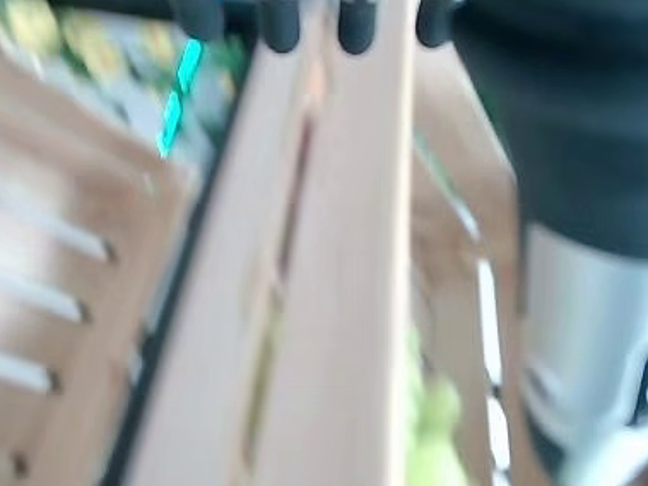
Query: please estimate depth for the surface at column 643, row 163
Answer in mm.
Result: 77 millimetres from the camera.
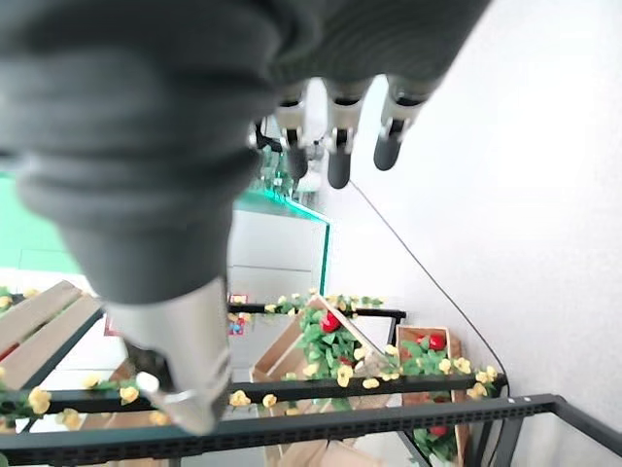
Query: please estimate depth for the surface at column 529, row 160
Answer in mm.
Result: 868 millimetres from the camera.
